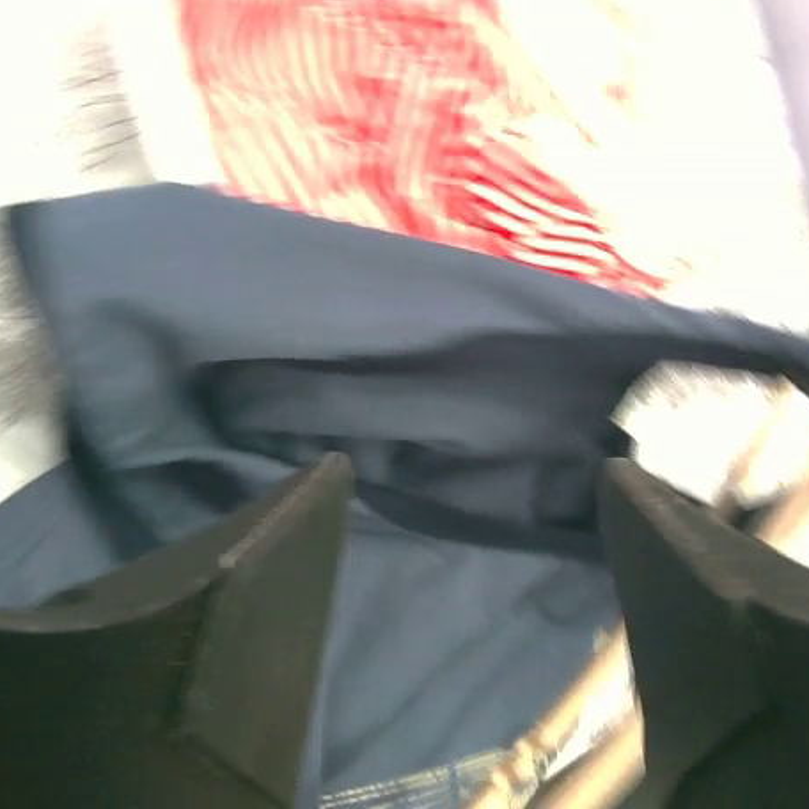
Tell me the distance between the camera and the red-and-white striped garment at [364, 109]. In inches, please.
Around 13.5 inches.
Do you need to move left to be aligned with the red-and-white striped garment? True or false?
true
